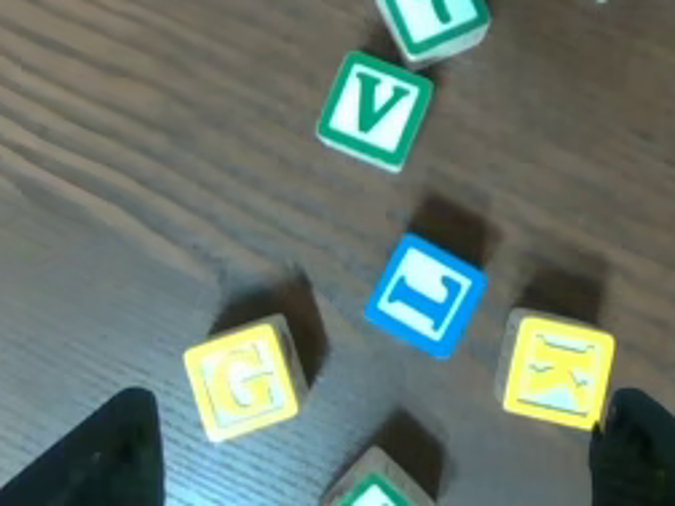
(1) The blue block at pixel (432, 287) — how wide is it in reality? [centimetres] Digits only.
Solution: 3.0
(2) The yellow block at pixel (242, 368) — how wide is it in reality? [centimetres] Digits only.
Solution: 3.3
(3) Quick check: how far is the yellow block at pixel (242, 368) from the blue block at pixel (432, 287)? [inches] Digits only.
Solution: 2.5
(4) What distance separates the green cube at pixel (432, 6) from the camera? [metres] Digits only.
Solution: 0.283
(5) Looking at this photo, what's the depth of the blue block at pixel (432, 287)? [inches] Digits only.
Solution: 10.7
